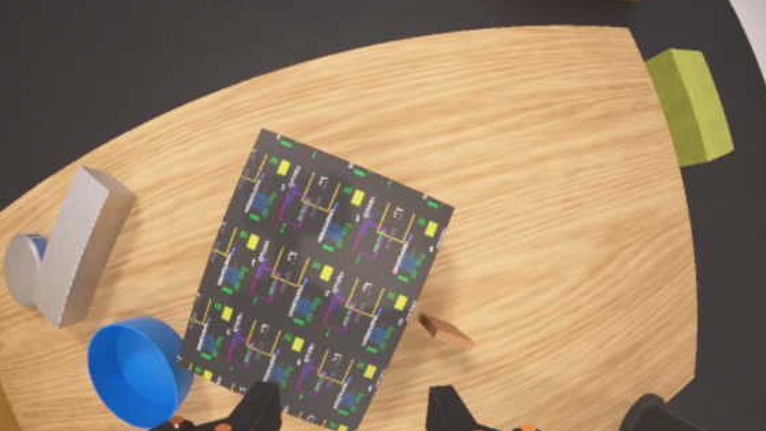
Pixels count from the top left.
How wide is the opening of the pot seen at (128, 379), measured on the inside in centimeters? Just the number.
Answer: 10.3
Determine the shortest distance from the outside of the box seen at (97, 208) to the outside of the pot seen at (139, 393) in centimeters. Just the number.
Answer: 4.5
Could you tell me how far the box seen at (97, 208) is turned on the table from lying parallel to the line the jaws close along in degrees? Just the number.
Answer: 58
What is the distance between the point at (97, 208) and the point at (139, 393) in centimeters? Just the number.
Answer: 19.9
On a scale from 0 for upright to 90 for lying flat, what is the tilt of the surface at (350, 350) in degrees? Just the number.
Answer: 90
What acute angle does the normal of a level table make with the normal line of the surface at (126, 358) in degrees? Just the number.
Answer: 1
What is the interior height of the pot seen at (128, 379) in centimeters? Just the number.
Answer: 4.7
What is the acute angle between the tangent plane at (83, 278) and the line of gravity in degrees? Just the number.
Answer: 0
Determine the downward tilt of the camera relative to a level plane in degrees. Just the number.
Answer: 83
